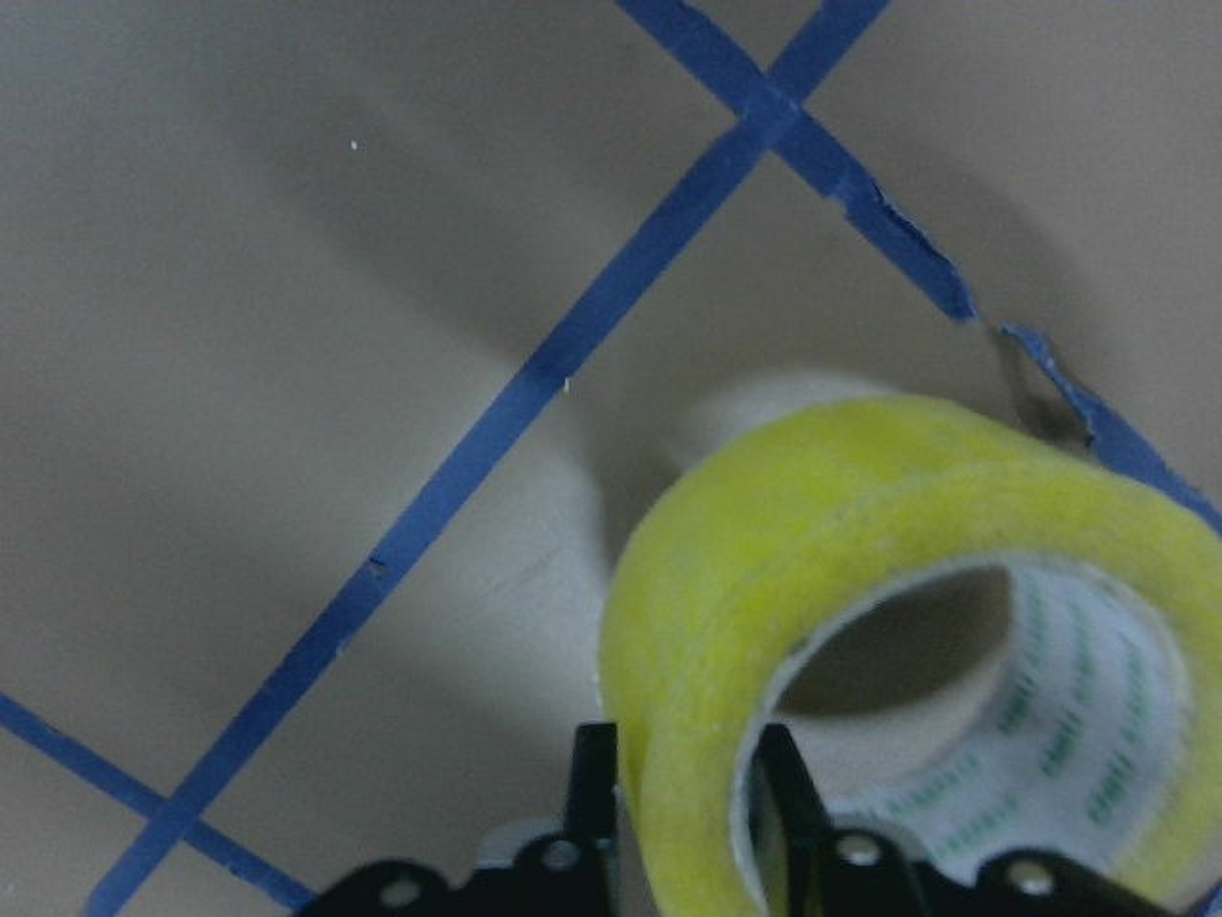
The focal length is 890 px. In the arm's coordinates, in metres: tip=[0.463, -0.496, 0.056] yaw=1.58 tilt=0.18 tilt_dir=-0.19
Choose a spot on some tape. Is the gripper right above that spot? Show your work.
Tape: at (850, 505)
Going straight down, the gripper lands at: (680, 780)
Gap right in the picture ≈ 0.026 m
Gap up in the picture ≈ 0.054 m
Picture right, in the arm's axes = (cos(yaw), sin(yaw)) = (cos(1.58), sin(1.58)) = (-0.009, 1.000)
Picture up, in the arm's axes = (-sin(yaw), cos(yaw)) = (-1.000, -0.009)
Move = gap right × picture right + gap up × picture up = 0.026 × (-0.009, 1.000) + 0.054 × (-1.000, -0.009) = (-0.054, 0.026) m
Goal = tip + move = (0.463, -0.496) + (-0.054, 0.026) = (0.409, -0.470) m
Distance to move = √((-0.054)² + 0.026²) = 0.060 m
Lined up (within 0.02 m)? 0.060 ≥ 0.02, so no
